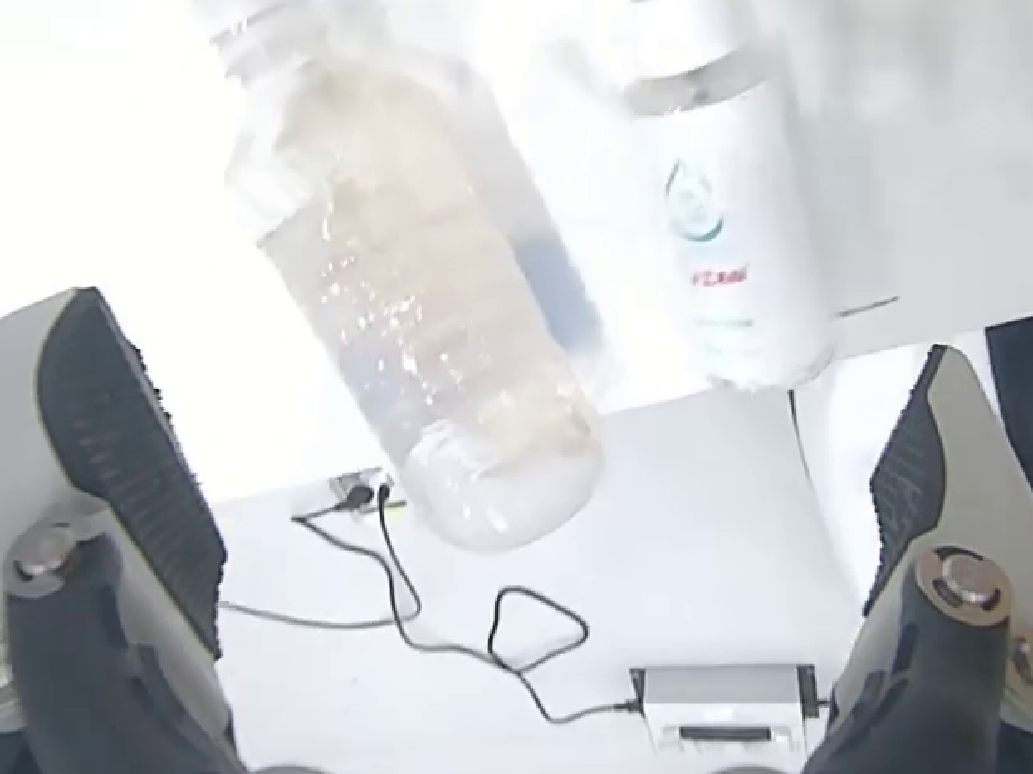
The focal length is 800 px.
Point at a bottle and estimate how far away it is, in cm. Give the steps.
Position in the image: (713, 117)
Endpoints: (647, 148), (788, 106)
Span in pixels = sqrt((788 - 647)^2 + (148 - 106)^2) = 147 px
Physical span: about 3.7 cm
Depth = focal length * physical span / span in pixels = 800 * 3.7 / 147 = 20.1 cm
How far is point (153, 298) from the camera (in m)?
0.302
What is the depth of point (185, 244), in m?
0.287
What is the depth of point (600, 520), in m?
1.157
